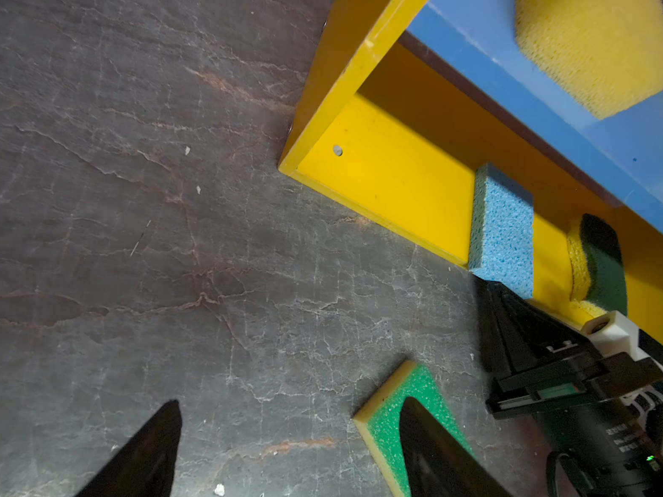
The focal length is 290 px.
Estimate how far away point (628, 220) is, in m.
0.431
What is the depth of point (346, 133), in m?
0.256
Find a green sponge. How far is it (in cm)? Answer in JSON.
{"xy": [376, 418], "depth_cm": 20.3}
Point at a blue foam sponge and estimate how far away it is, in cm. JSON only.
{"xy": [501, 252], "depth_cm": 28.4}
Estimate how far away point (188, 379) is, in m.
0.179
